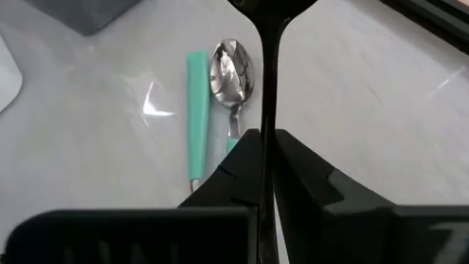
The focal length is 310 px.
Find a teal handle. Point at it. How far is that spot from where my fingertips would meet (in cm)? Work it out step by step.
Where the fingertips would meet: pixel (274, 146), depth ≈ 10.9 cm
Teal handle: pixel (198, 62), depth ≈ 27.0 cm
Ahead = object depth − fingertip depth = 27.0 − 10.9 = 16.1 cm
Right of the fingertips ≈ -5.0 cm
Down from the fingertips ≈ -4.6 cm
Straight-line distance = √(ahead² + right² + down²) = √(16.1² + (-5.0)² + (-4.6)²) = 17.5 cm
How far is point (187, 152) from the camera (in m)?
0.252
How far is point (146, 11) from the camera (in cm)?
33.3
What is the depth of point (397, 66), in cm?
22.9
